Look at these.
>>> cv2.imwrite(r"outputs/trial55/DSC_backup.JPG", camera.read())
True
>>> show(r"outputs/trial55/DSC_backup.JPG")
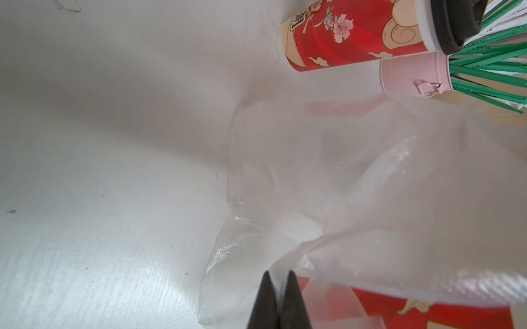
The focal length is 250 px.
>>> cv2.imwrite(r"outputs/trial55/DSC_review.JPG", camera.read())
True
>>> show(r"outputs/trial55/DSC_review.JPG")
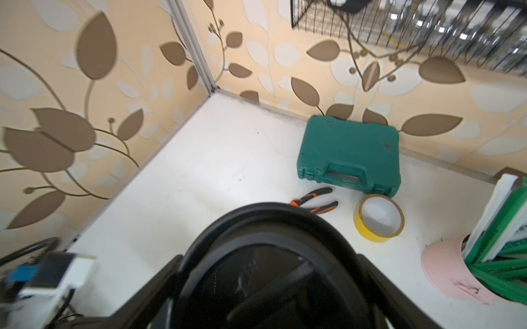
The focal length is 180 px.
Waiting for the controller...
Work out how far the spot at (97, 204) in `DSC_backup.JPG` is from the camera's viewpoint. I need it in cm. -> The camera sees the spot at (97, 204) in `DSC_backup.JPG` at a depth of 18.2 centimeters.
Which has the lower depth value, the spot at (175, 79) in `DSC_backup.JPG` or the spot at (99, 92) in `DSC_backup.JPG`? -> Of the spot at (175, 79) in `DSC_backup.JPG` and the spot at (99, 92) in `DSC_backup.JPG`, the lower depth value goes to the spot at (99, 92) in `DSC_backup.JPG`.
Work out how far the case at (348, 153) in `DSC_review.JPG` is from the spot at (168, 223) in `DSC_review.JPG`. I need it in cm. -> The real-world distance between the case at (348, 153) in `DSC_review.JPG` and the spot at (168, 223) in `DSC_review.JPG` is approximately 51.0 centimeters.
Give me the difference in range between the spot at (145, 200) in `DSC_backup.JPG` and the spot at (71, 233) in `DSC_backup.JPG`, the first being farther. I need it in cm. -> The range offset of the spot at (145, 200) in `DSC_backup.JPG` beyond the spot at (71, 233) in `DSC_backup.JPG` is 2.7 centimeters.
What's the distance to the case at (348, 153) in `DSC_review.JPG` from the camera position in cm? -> The photo places the case at (348, 153) in `DSC_review.JPG` at a depth of 47.4 centimeters.
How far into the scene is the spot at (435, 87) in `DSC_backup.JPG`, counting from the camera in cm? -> The camera sees the spot at (435, 87) in `DSC_backup.JPG` at a depth of 40.2 centimeters.
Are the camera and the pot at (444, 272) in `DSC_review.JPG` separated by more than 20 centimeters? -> Yes.
